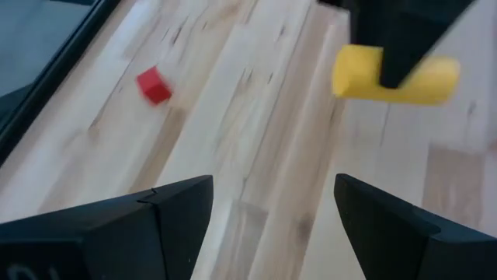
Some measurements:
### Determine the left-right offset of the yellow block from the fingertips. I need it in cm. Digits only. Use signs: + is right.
9.0

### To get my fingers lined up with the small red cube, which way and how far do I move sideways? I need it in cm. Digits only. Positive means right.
-12.9

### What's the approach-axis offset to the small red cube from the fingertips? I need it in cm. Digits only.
21.4

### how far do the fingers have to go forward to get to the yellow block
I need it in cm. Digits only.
4.7

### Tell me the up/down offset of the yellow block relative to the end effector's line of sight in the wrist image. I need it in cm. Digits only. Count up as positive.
3.6

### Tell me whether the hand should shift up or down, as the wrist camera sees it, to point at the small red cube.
up

